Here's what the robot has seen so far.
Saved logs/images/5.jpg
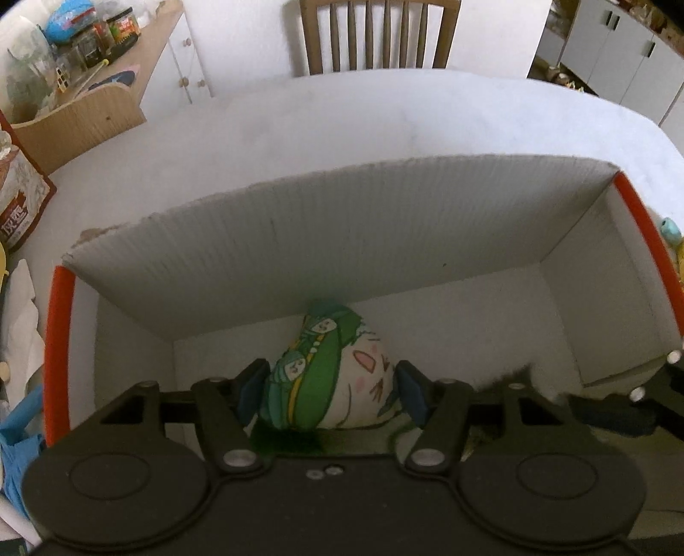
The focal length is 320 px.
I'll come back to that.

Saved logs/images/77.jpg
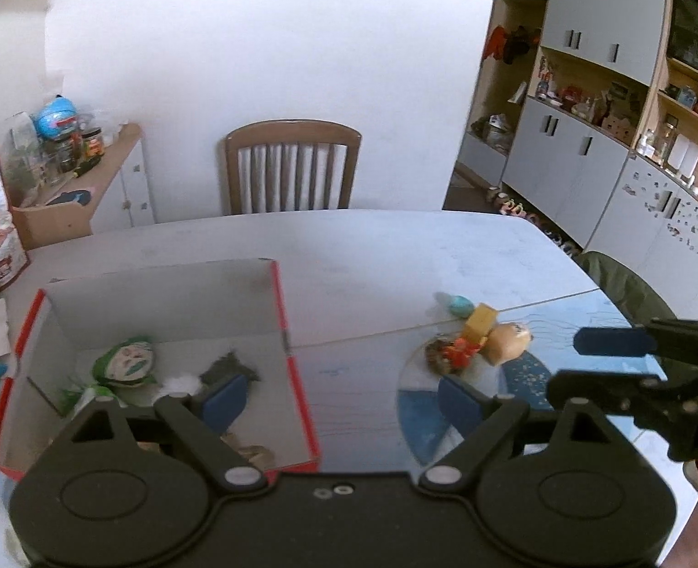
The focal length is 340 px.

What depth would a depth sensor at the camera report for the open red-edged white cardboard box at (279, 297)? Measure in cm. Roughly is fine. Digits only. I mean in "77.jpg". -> 30
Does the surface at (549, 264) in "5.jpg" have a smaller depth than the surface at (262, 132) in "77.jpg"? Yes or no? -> yes
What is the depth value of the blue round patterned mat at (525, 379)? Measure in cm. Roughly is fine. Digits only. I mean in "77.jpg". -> 39
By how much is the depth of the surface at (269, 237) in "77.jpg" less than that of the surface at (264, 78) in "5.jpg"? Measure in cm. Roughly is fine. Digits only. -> 29
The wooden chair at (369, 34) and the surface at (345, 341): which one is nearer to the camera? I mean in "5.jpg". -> surface at (345, 341)
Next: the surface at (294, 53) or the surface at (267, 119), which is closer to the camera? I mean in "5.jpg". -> surface at (267, 119)
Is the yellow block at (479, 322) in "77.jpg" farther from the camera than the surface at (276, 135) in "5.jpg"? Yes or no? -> yes
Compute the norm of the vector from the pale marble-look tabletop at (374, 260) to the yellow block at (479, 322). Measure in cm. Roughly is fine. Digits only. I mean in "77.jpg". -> 20
